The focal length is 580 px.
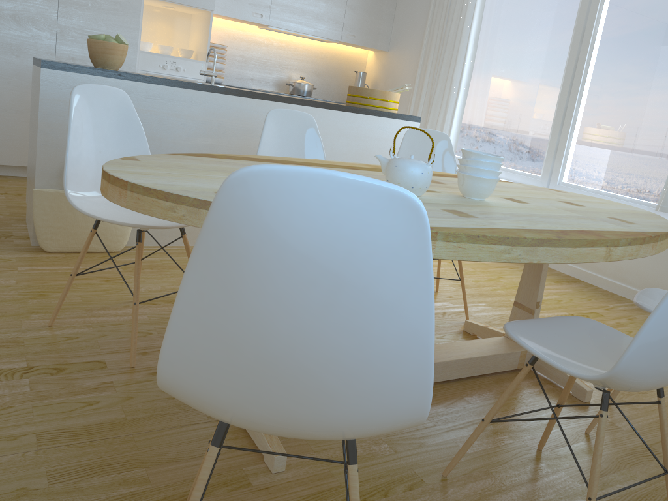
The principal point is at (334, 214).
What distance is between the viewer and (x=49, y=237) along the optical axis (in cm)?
291

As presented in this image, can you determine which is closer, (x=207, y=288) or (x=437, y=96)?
(x=207, y=288)

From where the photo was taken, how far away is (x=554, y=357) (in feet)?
4.56

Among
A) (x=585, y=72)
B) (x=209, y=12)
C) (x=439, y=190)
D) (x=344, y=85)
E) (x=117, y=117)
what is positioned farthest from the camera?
(x=344, y=85)

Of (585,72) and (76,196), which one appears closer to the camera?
(76,196)

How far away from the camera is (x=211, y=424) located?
1702 millimetres

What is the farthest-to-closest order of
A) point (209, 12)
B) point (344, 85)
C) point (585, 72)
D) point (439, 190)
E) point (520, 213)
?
point (344, 85) → point (209, 12) → point (585, 72) → point (439, 190) → point (520, 213)

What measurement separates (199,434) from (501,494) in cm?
86

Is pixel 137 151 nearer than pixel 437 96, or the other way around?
pixel 137 151

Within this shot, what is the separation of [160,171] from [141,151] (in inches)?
33.9

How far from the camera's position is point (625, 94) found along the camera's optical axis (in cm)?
396

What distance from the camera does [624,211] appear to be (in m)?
2.30

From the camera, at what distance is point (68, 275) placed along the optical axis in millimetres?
2680

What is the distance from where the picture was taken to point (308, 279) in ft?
2.49

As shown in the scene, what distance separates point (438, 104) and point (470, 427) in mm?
3823

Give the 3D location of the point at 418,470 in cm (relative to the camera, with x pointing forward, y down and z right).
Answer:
(164, 73, 24)

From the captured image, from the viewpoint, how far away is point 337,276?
0.76m

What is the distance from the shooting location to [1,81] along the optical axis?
169 inches

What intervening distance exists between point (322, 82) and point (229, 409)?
567cm

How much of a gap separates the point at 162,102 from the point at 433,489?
2415 mm

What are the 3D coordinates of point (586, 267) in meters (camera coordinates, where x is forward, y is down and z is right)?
(4.08, 0.37, 1.78)

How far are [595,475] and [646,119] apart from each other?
3189mm

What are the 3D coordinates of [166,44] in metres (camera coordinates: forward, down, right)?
(5.37, -1.57, -1.56)
